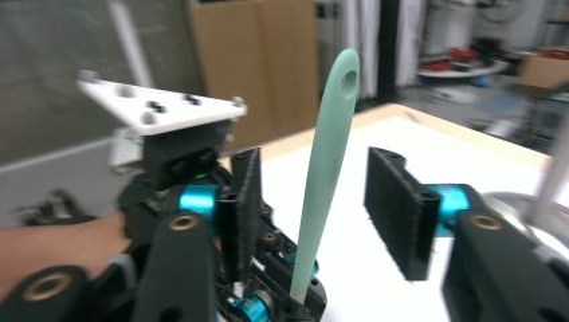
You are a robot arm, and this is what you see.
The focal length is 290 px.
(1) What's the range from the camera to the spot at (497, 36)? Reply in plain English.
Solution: It's roughly 3.02m from the lens.
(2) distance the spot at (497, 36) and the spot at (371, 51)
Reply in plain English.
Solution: 2.54m or so.
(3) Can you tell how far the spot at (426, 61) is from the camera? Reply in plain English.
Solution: Around 2.95m.
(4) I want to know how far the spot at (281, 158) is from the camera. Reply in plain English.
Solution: Around 0.55m.
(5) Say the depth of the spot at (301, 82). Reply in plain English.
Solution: About 2.06m from the camera.
